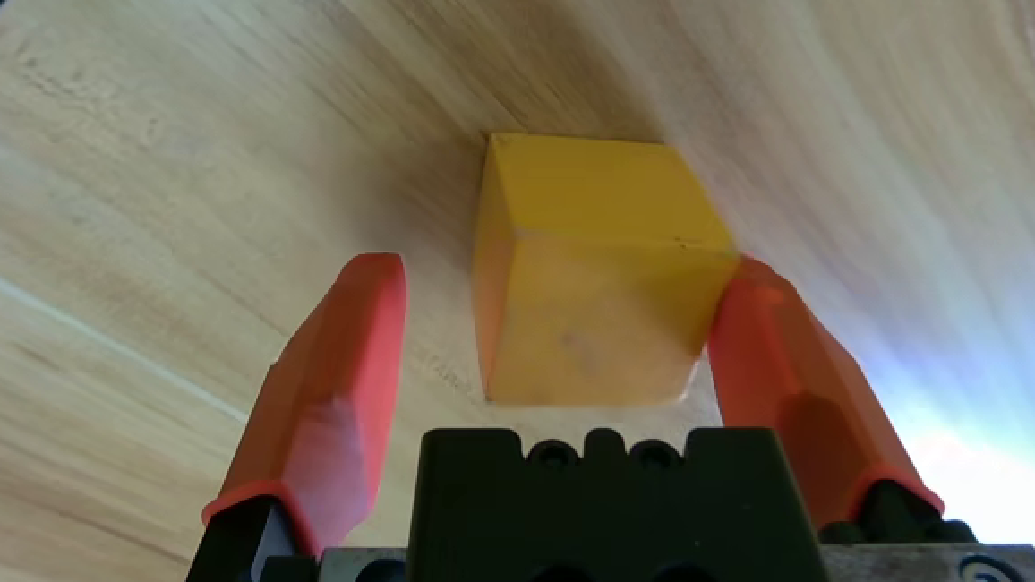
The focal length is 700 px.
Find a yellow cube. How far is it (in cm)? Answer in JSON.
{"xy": [606, 256], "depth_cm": 11.5}
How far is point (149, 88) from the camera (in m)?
0.128
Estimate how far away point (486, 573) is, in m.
0.067
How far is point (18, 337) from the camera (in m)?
0.154
